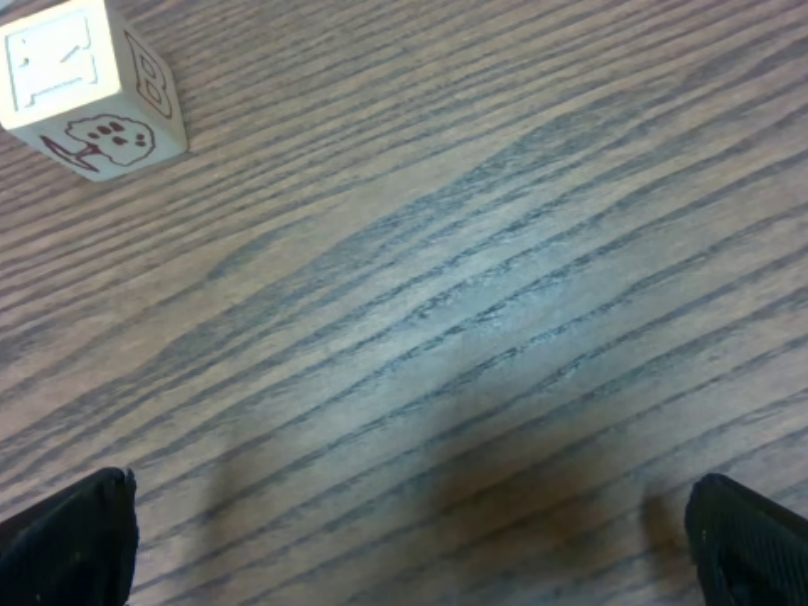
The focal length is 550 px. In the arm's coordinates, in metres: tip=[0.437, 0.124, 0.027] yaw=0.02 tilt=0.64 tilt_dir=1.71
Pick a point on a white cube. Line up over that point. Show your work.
White cube: pixel (79, 95)
Where the gripper would land: (439, 477)
Error right in the image ≈ -0.081 m
Error up in the image ≈ 0.087 m
Image right, in the arm's axes = (cos(yaw), sin(yaw)) = (cos(0.02), sin(0.02)) = (1.000, 0.020)
Image up, in the arm's axes = (-sin(yaw), cos(yaw)) = (-0.020, 1.000)
Move = error right × image right + error up × image up = -0.081 × (1.000, 0.020) + 0.087 × (-0.020, 1.000) = (-0.083, 0.085) m
Target = tip + move = (0.437, 0.124) + (-0.083, 0.085) = (0.354, 0.209) m
Length of the move = √((-0.083)² + 0.085²) = 0.119 m
Lined up before the move (within 0.02 m)? 0.119 ≥ 0.02, so no
